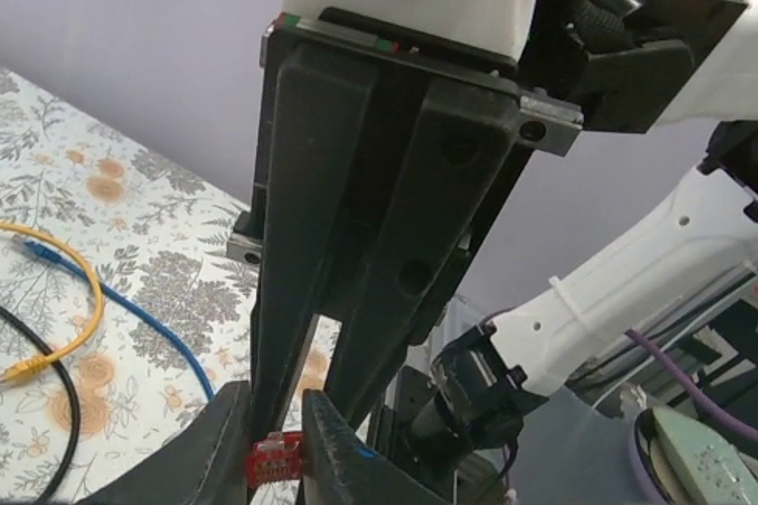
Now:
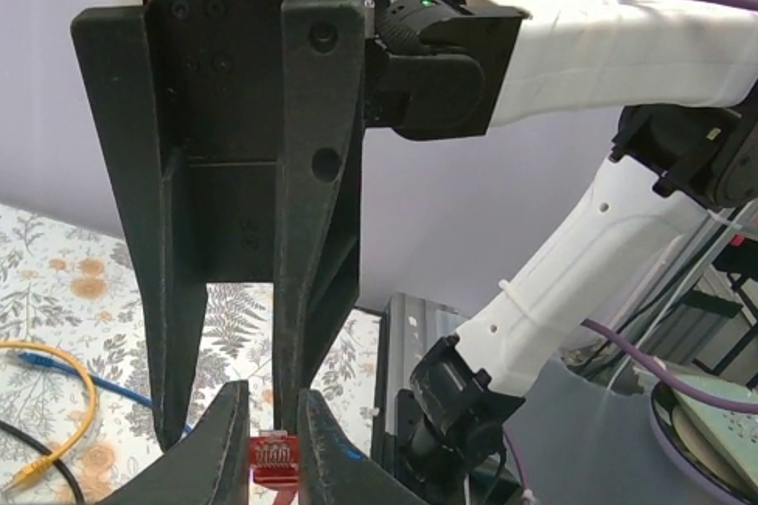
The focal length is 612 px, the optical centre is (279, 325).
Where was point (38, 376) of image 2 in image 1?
[42, 270]
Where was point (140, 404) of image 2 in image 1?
[146, 324]
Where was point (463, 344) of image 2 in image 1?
[499, 336]
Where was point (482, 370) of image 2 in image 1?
[518, 367]
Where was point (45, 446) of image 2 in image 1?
[45, 344]
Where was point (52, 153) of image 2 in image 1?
[88, 35]
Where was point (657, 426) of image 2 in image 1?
[636, 453]
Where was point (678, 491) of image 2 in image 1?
out of view
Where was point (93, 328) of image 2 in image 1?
[106, 233]
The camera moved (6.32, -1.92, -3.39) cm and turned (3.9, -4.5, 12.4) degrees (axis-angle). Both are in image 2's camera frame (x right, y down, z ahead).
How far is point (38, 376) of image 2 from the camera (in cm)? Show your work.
Match in image 1: (42, 270)
Lens distortion: small
Corrected for the turn = (42, 270) rotated by (-3.9, 4.5, -12.4) degrees = (94, 358)
Parallax in x = 94 - 38 = 56 px
Pixels from centre = 94 - 279 = -185 px
Depth = (focal length · move right - pixels from centre · move ahead) / parallax = (612 · 6.32 - (-185) · (-3.39)) / 56 = (3867.84 - 627.15) / 56 = 3240.69 / 56 = 57.9 cm
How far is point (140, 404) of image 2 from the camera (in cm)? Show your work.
Match in image 1: (146, 324)
Lens distortion: small
Corrected for the turn = (146, 324) rotated by (-3.9, 4.5, -12.4) degrees = (202, 388)
Parallax in x = 202 - 140 = 62 px
Pixels from centre = 202 - 279 = -77 px
Depth = (focal length · move right - pixels from centre · move ahead) / parallax = (612 · 6.32 - (-77) · (-3.39)) / 62 = (3867.84 - 261.03) / 62 = 3606.81 / 62 = 58.2 cm
